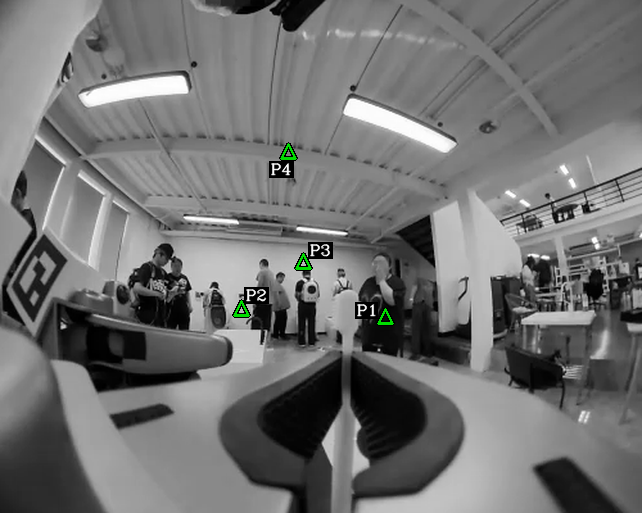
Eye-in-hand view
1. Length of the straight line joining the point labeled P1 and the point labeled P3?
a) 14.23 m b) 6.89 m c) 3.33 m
c) 3.33 m
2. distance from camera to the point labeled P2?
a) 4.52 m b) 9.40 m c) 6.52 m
a) 4.52 m
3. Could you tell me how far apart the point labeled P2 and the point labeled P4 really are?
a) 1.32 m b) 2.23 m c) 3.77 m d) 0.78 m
c) 3.77 m
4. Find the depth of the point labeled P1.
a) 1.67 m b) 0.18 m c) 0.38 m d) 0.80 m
a) 1.67 m
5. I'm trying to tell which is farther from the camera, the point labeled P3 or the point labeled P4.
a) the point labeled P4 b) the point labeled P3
b) the point labeled P3
